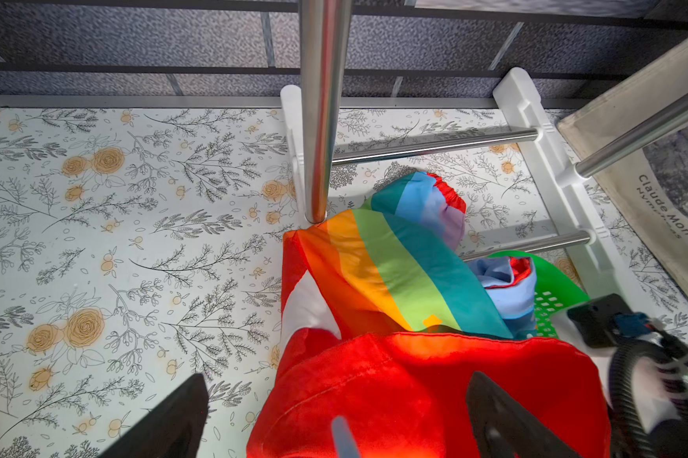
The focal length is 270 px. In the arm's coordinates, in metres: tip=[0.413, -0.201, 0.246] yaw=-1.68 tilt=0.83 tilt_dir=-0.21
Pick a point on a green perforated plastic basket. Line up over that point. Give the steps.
Green perforated plastic basket: pixel (559, 293)
Where the gripper would land: (320, 364)
Error right in the image ≈ 0.243 m
Error up in the image ≈ 0.055 m
Image right, in the arm's axes = (cos(yaw), sin(yaw)) = (cos(-1.68), sin(-1.68)) = (-0.109, -0.994)
Image up, in the arm's axes = (-sin(yaw), cos(yaw)) = (0.994, -0.109)
Move = error right * image right + error up * image up = 0.243 * (-0.109, -0.994) + 0.055 * (0.994, -0.109) = (0.028, -0.248) m
Target = tip + move = (0.413, -0.201) + (0.028, -0.248) = (0.441, -0.449) m
Distance to move = sqrt(0.028^2 + (-0.248)^2) = 0.250 m
Lined up already (within 0.02 m)? 0.250 >= 0.02, so no
